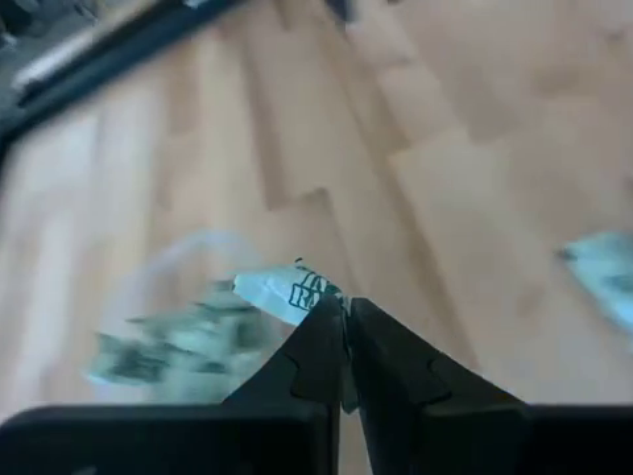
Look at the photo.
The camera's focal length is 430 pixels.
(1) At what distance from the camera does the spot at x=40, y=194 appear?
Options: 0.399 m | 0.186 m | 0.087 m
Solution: 0.399 m
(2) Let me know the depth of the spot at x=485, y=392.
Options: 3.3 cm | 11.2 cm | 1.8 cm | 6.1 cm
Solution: 6.1 cm
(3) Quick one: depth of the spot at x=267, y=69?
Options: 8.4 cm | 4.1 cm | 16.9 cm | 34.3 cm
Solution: 34.3 cm
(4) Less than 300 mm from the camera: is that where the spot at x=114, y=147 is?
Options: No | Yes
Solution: No
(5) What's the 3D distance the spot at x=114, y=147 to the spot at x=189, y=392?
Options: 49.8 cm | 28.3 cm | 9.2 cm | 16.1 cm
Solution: 28.3 cm
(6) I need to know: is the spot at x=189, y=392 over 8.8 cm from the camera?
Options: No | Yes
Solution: Yes
